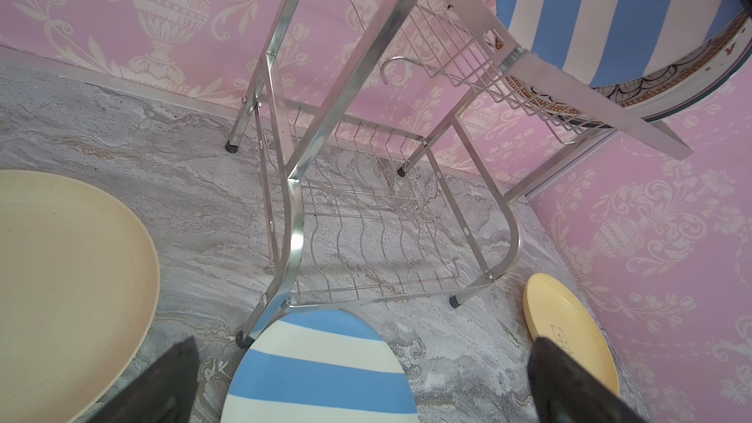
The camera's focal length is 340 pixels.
**Question:** What's the approach distance from the fingertips to the striped plate at pixel (318,409)?
**Answer:** 12.9 cm

**Question:** hmm, the cream plate at pixel (21,259)... left of my hand or right?
**Answer:** left

**Question:** How far should I advance the hand so its fingertips are level with the silver dish rack at pixel (368,236)?
**Answer:** 33.8 cm

**Question:** With respect to the gripper, is the striped plate at pixel (318,409) located on the left or on the right?
**Answer:** left

**Question:** Does the silver dish rack at pixel (368,236) lie left or right of the jaws?
**Answer:** right

